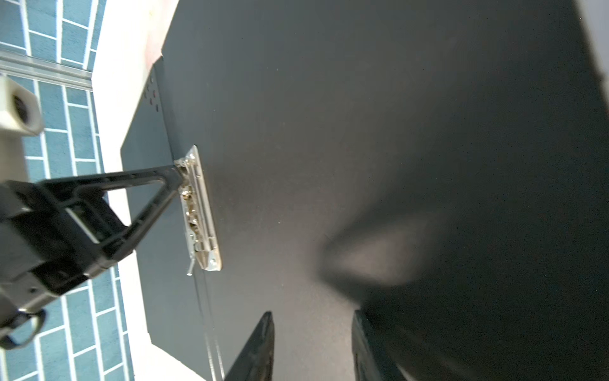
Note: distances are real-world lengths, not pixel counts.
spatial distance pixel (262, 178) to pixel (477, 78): 4.1 inches
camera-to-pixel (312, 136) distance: 4.1 inches
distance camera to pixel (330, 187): 3.9 inches
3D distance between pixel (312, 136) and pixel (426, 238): 2.5 inches
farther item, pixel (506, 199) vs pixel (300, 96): Pixel (300, 96)
